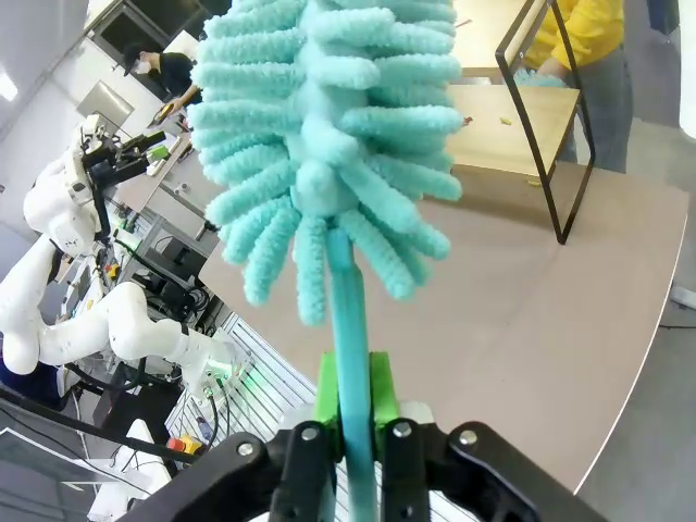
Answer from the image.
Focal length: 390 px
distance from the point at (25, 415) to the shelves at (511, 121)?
About 447.2 centimetres, straight-line.

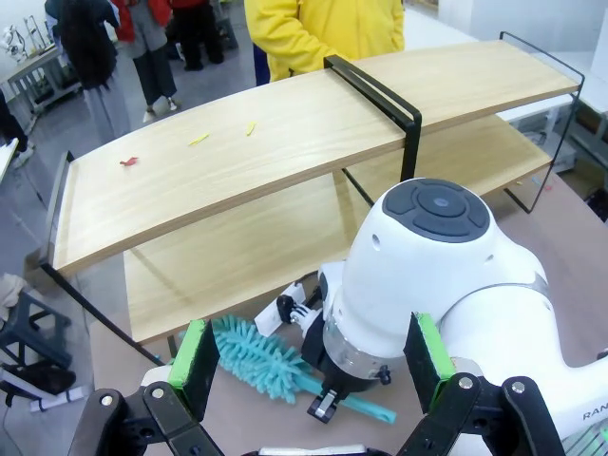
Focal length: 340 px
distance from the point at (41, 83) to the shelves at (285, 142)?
About 504.6 centimetres, straight-line.

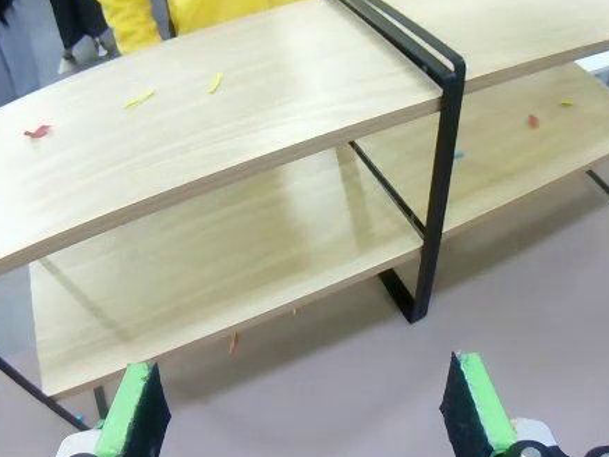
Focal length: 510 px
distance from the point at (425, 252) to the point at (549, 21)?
About 26.1 centimetres, straight-line.

